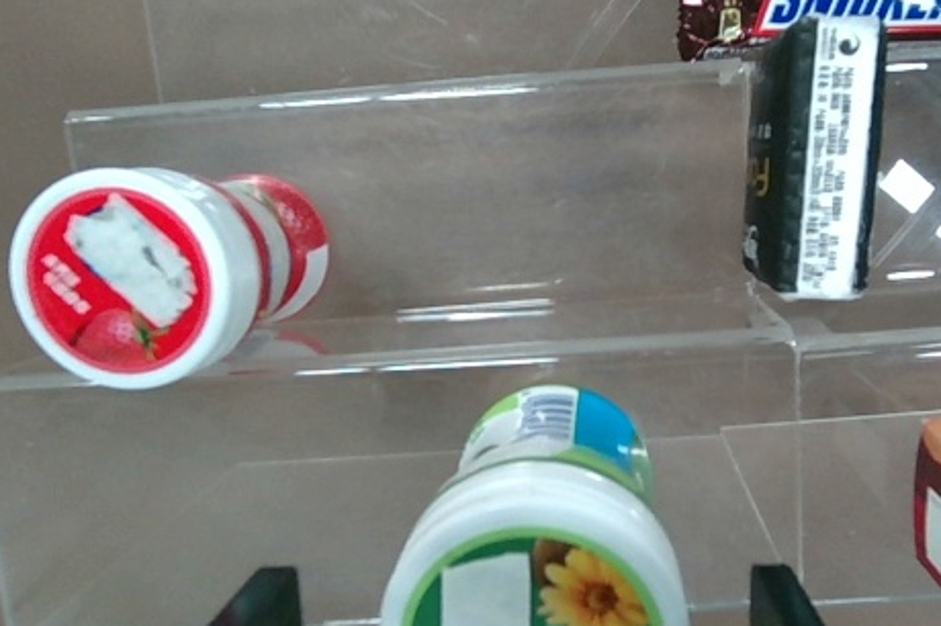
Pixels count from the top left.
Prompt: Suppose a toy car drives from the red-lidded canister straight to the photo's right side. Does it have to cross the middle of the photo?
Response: Yes.

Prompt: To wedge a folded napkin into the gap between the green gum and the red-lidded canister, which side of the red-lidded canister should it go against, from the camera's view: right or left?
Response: Right.

